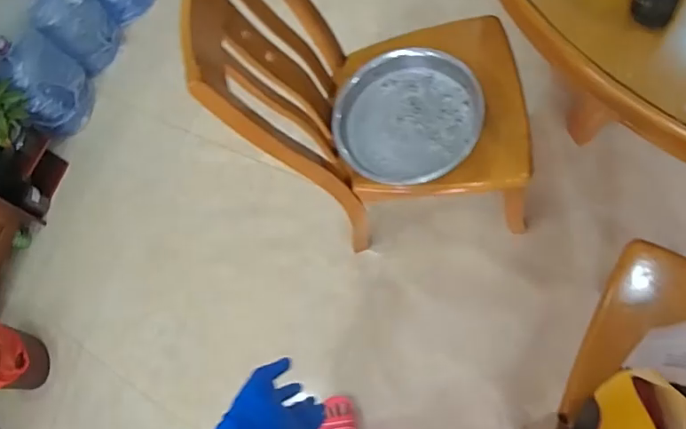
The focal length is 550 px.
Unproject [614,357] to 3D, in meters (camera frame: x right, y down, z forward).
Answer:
(0.480, 0.271, 0.881)

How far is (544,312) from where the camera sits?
1310mm

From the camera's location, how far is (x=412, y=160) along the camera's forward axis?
104.4 centimetres

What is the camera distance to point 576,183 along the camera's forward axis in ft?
4.602

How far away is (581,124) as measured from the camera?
4.729 ft

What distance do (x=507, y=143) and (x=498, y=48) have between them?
0.751 ft

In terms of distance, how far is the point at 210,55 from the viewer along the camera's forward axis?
75.3cm

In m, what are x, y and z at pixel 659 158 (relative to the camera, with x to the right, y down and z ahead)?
(0.878, -0.143, 1.340)

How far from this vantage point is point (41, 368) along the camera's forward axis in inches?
65.50

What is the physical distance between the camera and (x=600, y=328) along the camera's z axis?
35.58 inches

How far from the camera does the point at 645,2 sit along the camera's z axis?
2.190 feet

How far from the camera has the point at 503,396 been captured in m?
1.264

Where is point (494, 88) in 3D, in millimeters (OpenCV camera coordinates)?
(305, -254, 1058)
